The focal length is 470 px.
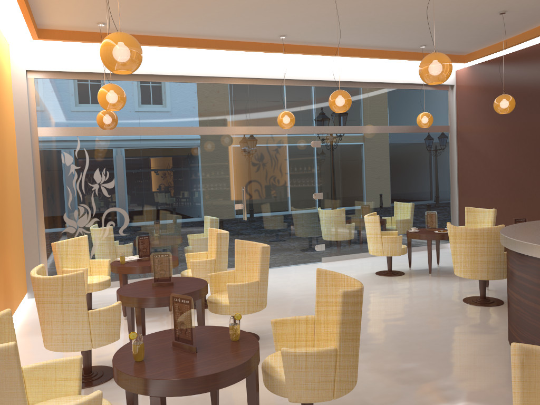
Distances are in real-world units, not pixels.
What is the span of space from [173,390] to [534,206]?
796 cm

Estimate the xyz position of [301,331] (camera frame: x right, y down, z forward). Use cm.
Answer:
(23, 94, 338)

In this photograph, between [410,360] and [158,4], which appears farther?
[158,4]

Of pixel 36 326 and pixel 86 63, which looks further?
pixel 86 63

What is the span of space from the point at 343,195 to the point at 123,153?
4.21m

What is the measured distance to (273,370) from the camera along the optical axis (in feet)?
9.76

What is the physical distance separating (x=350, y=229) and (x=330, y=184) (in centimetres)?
99

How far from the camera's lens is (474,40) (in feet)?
27.8

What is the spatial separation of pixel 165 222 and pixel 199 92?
2.33m

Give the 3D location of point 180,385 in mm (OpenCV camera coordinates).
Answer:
(-463, 943, 2408)

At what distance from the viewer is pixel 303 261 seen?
896 centimetres

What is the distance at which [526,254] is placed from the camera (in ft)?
12.3

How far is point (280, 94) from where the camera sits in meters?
8.68

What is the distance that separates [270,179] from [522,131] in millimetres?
4657

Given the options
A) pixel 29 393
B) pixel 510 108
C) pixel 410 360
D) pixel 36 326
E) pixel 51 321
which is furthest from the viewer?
pixel 510 108

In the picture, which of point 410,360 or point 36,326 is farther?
point 36,326

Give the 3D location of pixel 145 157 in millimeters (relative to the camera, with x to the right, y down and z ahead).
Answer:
(-2095, -757, 7854)

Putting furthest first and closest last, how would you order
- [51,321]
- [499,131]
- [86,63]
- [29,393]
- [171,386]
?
[499,131] → [86,63] → [51,321] → [29,393] → [171,386]

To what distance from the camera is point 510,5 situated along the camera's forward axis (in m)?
6.70

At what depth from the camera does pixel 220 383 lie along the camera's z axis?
2474 millimetres

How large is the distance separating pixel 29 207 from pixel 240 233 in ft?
11.3

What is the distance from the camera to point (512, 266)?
4031mm

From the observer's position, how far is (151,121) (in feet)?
25.8
